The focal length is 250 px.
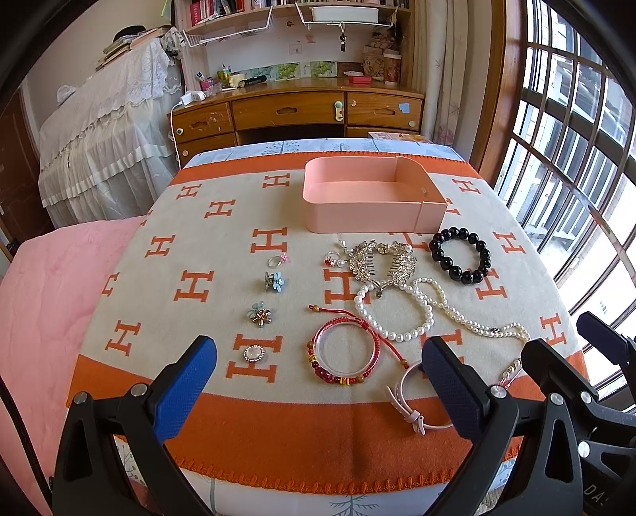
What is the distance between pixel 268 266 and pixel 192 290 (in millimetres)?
94

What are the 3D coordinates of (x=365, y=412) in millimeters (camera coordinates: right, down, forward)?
(40, 115, 169)

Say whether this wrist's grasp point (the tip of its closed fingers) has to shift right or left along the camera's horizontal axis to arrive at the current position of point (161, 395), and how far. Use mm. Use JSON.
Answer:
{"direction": "left", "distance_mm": 51}

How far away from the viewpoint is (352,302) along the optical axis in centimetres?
23.7

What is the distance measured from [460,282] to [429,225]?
0.279ft

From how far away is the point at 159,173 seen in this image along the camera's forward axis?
3.284ft

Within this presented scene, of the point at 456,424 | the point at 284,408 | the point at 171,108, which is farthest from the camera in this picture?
the point at 171,108

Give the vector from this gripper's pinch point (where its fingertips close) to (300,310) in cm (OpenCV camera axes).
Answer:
(-1.5, 0.5, 10.3)

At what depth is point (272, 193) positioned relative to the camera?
1.212 feet

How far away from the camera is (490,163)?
2.280 ft

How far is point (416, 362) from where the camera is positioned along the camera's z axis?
0.627 feet

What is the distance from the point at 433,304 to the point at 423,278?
33 millimetres

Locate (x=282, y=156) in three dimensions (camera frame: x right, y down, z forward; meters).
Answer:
(-0.069, -0.229, 0.456)

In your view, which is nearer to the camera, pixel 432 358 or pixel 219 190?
pixel 432 358

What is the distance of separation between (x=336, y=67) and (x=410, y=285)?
146.7cm

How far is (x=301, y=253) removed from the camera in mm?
283

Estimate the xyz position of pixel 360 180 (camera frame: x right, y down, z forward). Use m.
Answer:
(0.072, -0.145, 0.375)

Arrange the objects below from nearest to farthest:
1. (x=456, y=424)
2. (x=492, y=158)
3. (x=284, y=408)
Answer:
(x=456, y=424), (x=284, y=408), (x=492, y=158)

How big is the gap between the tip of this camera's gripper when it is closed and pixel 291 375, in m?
0.086

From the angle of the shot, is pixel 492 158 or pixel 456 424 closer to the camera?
pixel 456 424

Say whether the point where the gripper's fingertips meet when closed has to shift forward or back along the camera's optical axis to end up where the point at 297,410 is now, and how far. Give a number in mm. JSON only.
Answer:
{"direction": "forward", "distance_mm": 43}

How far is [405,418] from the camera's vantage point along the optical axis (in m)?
0.159

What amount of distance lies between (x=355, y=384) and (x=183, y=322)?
0.599 ft

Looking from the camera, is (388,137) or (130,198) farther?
(130,198)

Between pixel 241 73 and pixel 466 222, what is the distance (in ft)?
5.028

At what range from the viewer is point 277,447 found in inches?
6.03

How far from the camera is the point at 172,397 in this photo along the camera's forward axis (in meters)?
0.065
